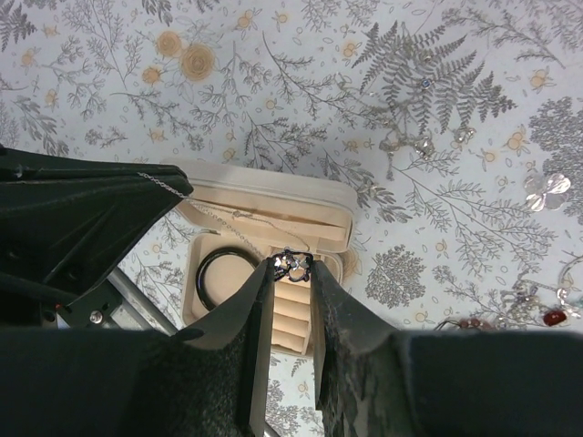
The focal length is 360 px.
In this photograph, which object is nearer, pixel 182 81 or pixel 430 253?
pixel 430 253

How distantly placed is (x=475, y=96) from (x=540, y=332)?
36.1 centimetres

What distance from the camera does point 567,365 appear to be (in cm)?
3.2

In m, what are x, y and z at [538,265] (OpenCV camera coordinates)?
(0.229, 0.040, 0.331)

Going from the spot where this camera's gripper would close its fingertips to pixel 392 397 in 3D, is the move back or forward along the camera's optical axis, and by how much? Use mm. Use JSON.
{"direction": "back", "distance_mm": 115}

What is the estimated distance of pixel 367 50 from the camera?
353mm

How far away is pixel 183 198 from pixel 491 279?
0.297 m

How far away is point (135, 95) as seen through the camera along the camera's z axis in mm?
399

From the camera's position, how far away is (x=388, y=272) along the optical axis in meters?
0.355

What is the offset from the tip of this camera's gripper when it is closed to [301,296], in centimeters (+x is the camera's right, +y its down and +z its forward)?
(0.8, 5.3, 19.9)

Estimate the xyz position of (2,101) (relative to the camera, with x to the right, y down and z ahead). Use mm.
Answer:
(-356, -148, 430)

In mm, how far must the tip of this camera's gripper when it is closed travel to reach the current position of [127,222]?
89

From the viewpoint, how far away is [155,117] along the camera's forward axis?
1.296ft

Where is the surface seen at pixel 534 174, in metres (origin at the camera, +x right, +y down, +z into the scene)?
(0.223, -0.045, 0.329)

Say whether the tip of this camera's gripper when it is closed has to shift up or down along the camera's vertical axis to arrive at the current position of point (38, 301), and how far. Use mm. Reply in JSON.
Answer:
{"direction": "down", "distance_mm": 19}

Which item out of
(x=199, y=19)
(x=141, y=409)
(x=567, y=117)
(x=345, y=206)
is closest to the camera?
(x=141, y=409)

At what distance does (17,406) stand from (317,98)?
1.196 feet

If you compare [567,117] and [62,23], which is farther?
[62,23]

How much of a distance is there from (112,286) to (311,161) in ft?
0.878

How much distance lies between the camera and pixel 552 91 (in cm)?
32.5

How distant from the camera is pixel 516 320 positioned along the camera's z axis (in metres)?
0.335

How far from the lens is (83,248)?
0.555 feet

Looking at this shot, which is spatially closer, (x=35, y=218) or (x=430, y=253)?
(x=35, y=218)

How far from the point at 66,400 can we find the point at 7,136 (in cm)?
53.2

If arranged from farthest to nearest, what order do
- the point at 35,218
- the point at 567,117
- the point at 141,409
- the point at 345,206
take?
the point at 567,117 → the point at 345,206 → the point at 35,218 → the point at 141,409

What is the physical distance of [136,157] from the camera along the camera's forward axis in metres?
0.400

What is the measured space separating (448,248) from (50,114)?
0.472m
